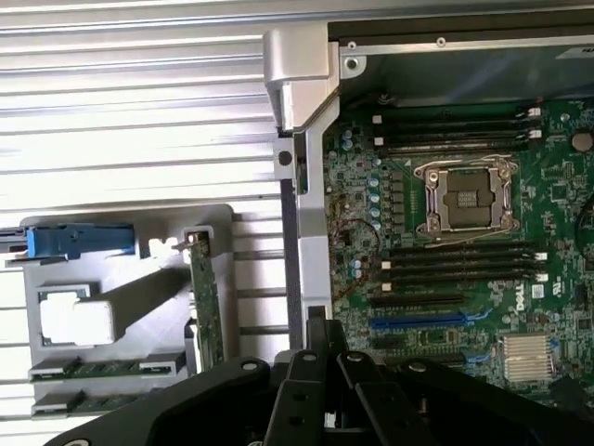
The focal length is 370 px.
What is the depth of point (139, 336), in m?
0.372
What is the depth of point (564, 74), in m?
0.283
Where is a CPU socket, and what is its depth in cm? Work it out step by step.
Pixel: (469, 192)
Edges: (426, 200), (511, 193)
Size in pixels = sqrt((511 - 426)**2 + (200 - 193)**2) = 85 px
Real size ~ 8.2 cm
Distance from the camera = focal length * real size / size in pixels = 370 * 8.2 / 85 = 35.7 cm
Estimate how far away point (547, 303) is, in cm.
36.0
